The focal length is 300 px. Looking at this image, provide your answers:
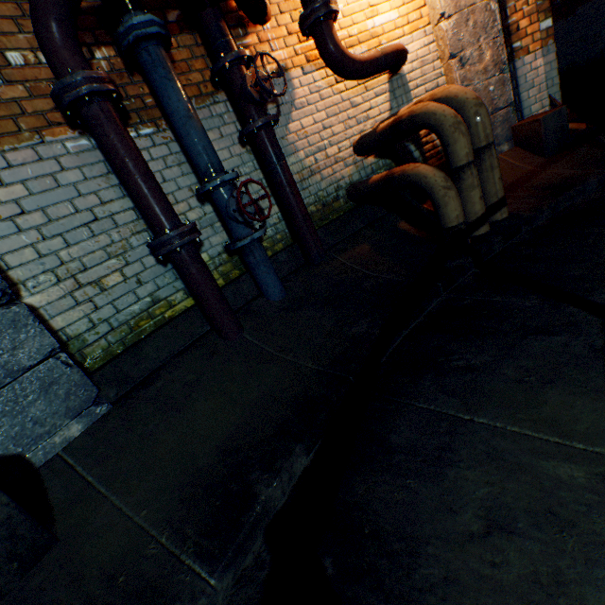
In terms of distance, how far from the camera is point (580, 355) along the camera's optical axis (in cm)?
141

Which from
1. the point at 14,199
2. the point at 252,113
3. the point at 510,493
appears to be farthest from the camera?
the point at 252,113

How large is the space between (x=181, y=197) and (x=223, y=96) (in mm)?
1057

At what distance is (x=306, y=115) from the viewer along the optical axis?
3.24 m

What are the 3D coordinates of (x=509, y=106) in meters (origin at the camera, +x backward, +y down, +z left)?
(-3.96, -2.57, -2.72)

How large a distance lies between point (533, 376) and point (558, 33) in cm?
1330

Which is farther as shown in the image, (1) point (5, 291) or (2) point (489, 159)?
(2) point (489, 159)

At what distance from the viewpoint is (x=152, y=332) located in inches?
94.5

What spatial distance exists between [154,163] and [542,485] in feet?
10.0

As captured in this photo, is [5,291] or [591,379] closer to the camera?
[591,379]

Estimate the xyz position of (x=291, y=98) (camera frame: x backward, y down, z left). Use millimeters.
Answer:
(-3137, -2112, 113)

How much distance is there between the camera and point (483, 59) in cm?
356

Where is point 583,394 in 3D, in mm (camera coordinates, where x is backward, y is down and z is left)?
(-1251, 381, -1163)

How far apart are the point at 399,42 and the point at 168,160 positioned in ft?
9.92

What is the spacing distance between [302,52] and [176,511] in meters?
4.00

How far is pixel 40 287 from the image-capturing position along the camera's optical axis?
6.45 feet

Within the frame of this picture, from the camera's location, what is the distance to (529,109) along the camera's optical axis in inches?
153

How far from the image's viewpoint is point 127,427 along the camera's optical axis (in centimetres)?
192

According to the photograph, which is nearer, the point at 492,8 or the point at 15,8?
the point at 15,8

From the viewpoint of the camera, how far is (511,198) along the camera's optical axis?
3.22 m

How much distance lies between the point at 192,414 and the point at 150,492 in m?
0.48

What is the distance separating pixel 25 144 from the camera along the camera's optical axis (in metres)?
1.96

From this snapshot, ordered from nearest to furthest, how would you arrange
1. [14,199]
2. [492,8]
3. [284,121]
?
[14,199] < [284,121] < [492,8]
